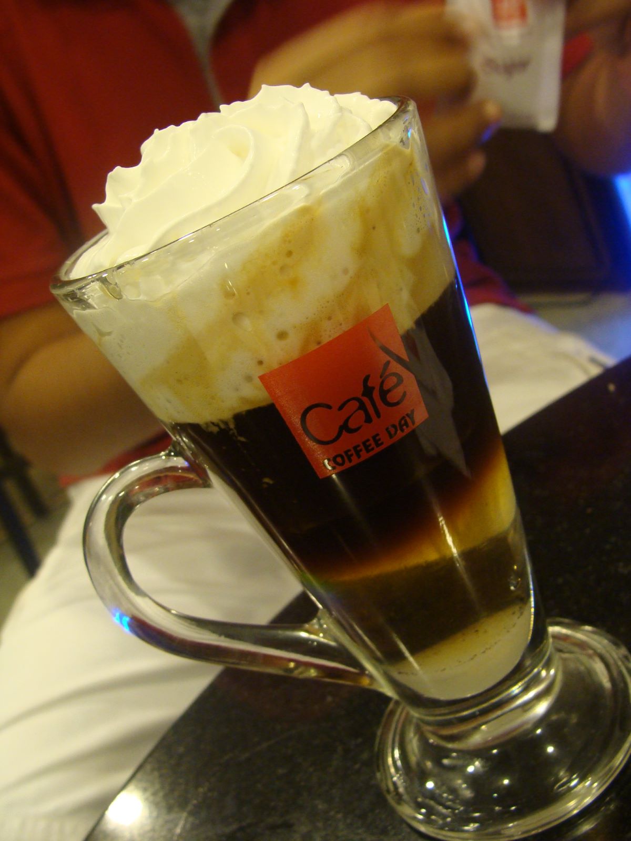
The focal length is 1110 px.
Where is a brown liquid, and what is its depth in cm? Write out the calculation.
Location: (398, 522)
Edges: (270, 404), (489, 684)
Size in pixels = sqrt((489 - 270)**2 + (684 - 404)**2) = 355 px
Physical size ~ 7.3 cm
Depth = focal length * physical size / size in pixels = 1110 * 7.3 / 355 = 22.8 cm
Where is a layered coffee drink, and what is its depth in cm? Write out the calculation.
Location: (342, 410)
Edges: (245, 208), (480, 688)
Size in pixels = sqrt((480 - 245)**2 + (688 - 208)**2) = 534 px
Physical size ~ 10.1 cm
Depth = focal length * physical size / size in pixels = 1110 * 10.1 / 534 = 21.0 cm
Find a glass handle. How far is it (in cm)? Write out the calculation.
Location: (182, 626)
Edges: (91, 505), (374, 685)
Size in pixels = sqrt((374 - 91)**2 + (685 - 505)**2) = 335 px
Physical size ~ 7.5 cm
Depth = focal length * physical size / size in pixels = 1110 * 7.5 / 335 = 24.9 cm
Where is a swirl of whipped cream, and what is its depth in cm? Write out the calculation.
Location: (224, 165)
Edges: (72, 273), (388, 102)
Size in pixels = sqrt((388 - 72)**2 + (273 - 102)**2) = 359 px
Physical size ~ 6.7 cm
Depth = focal length * physical size / size in pixels = 1110 * 6.7 / 359 = 20.7 cm
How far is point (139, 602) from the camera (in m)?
0.245
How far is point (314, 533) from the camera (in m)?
0.224
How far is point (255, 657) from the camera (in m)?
0.251
